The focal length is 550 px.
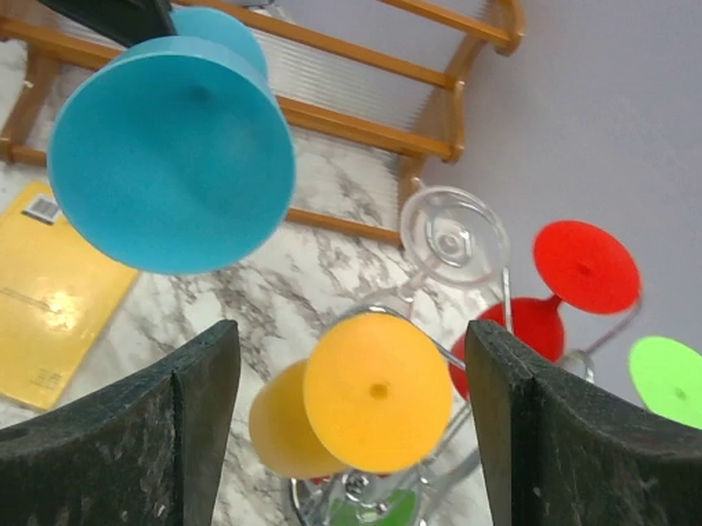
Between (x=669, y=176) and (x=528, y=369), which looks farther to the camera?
(x=669, y=176)

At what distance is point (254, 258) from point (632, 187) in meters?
0.44

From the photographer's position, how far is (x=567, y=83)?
1.943ft

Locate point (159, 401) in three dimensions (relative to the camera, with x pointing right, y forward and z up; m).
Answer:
(-0.032, 0.094, -0.023)

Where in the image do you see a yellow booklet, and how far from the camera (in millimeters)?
(24, 293), 546 millimeters

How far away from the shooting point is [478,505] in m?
0.60

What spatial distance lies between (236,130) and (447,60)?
22.10 inches

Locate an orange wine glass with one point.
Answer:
(376, 391)

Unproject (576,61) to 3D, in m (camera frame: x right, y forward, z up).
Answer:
(0.245, 0.575, 0.219)

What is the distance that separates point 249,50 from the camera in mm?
313

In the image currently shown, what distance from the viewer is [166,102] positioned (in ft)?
0.66

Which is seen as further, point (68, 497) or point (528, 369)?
point (528, 369)

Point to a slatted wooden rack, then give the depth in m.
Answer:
(348, 46), 0.671 m

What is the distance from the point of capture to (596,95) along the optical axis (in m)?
0.57

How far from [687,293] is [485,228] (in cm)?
37.5

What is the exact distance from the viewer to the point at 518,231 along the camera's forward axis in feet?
2.36

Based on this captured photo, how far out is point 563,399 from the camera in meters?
0.09

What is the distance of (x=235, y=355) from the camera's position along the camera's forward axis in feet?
0.47

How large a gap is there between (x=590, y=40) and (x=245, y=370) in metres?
0.51

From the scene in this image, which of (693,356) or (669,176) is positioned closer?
(693,356)
